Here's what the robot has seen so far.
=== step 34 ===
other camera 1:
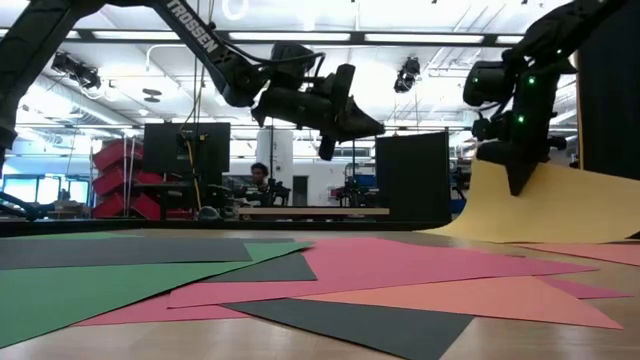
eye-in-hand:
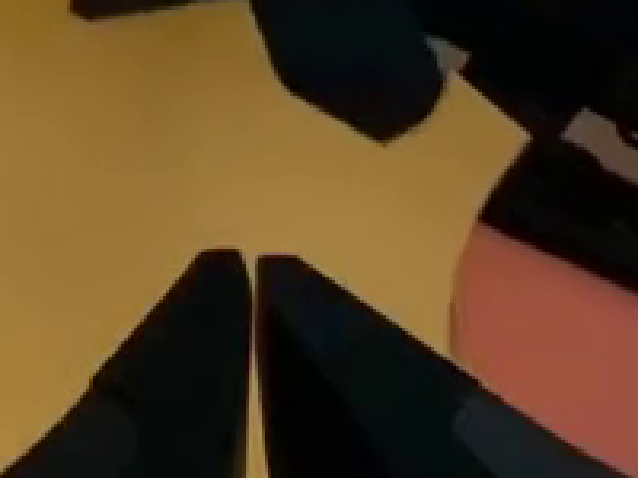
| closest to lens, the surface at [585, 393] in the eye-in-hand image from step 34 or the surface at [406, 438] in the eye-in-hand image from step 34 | the surface at [406, 438] in the eye-in-hand image from step 34 |
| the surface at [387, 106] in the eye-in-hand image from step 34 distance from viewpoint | 27.4 cm |
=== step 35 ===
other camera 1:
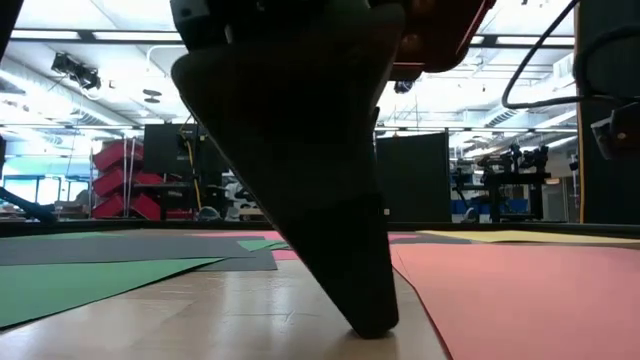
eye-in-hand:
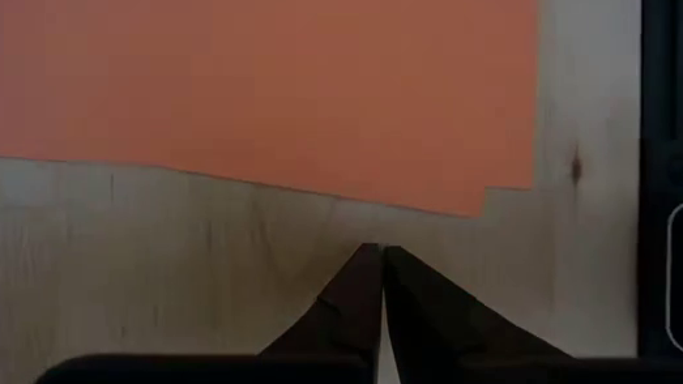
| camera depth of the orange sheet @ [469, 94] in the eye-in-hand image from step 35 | 11.5 cm |
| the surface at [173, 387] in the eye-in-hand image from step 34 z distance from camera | 7.3 cm |
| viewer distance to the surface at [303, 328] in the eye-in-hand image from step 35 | 6.2 cm |
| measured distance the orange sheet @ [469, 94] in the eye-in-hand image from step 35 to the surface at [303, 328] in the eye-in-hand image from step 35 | 8.1 cm |
